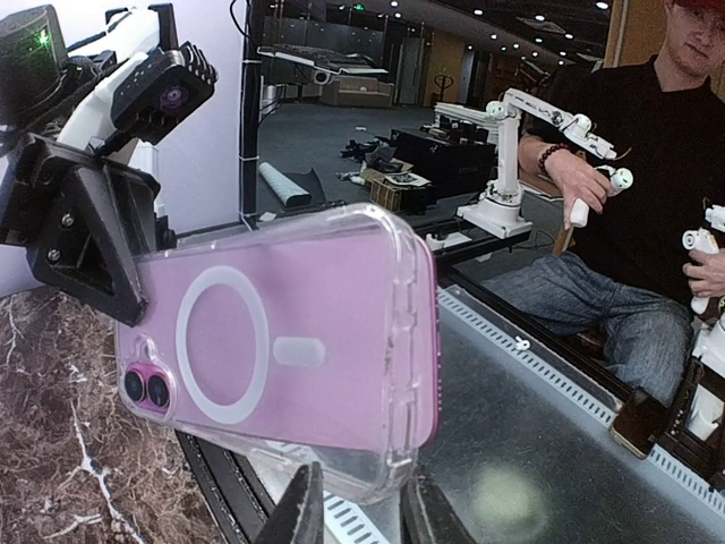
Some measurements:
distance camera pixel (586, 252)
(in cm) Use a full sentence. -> Pixel (586, 252) appears at a camera distance of 84 cm.
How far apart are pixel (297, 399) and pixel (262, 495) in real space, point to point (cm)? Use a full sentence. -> Pixel (297, 399) and pixel (262, 495) are 28 cm apart.
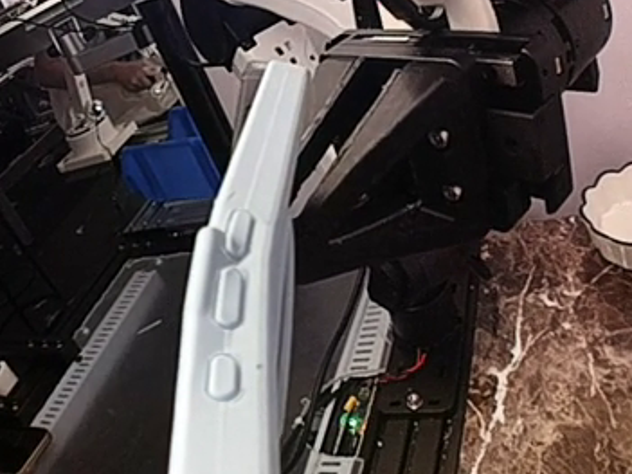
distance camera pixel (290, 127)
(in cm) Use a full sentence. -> Pixel (290, 127) appears at a camera distance of 12 cm.
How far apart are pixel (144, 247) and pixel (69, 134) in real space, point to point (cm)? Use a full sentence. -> Pixel (144, 247) and pixel (69, 134) are 50 cm apart.
